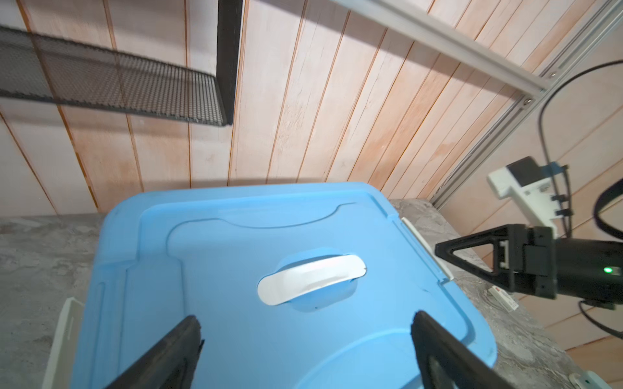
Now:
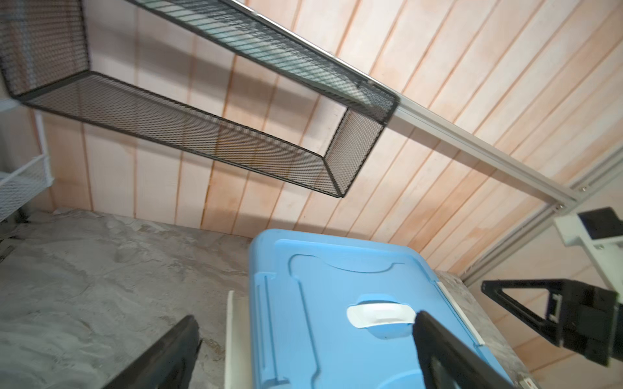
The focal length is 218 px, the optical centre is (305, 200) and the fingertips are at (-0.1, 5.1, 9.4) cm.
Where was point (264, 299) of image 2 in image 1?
[112, 300]
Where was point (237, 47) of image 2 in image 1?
out of view
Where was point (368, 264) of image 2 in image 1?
[301, 213]
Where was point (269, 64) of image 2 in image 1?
out of view
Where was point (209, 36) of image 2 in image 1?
out of view
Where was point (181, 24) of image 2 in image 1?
out of view
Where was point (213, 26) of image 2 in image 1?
out of view
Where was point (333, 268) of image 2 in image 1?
[244, 229]
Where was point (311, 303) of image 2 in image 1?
[195, 290]
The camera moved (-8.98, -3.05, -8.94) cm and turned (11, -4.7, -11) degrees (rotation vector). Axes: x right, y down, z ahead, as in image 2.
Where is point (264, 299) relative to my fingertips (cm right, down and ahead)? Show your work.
In image 1: (112, 300)
Lens distortion: small
With the camera's turn undone = (112, 300) rotated by (-11, 4.7, 11) degrees = (107, 306)
Disparity in x = 107 - 264 = -157 px
Pixels from centre = 107 - 305 = -198 px
Depth = (focal length * move right - pixels from centre * move ahead) / disparity = (218 * (-8.98) - (-198) * (-8.94)) / (-157) = (-1957.64 - 1770.12) / (-157) = -3727.76 / (-157) = 23.7 cm
Right of the camera ≈ -4.4 cm
Down from the camera ≈ 10.1 cm
Offset = (right, down, depth) - fingertips = (-4.4, 10.1, 23.7) - (-0.1, 5.1, 9.4) = (-4.3, 5.0, 14.3) cm
If I closed now, would that point be between the fingertips? no
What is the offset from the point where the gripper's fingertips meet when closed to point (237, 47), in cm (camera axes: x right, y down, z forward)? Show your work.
In image 1: out of view, so can't triangulate
Depth by eye ≈ 19.7 cm
Right of the camera ≈ -6.1 cm
Down from the camera ≈ -13.0 cm
Offset = (right, down, depth) - fingertips = (-6.1, -13.0, 19.7) - (-0.1, 5.1, 9.4) = (-6.0, -18.1, 10.3) cm
If I closed now, would that point be between the fingertips? no
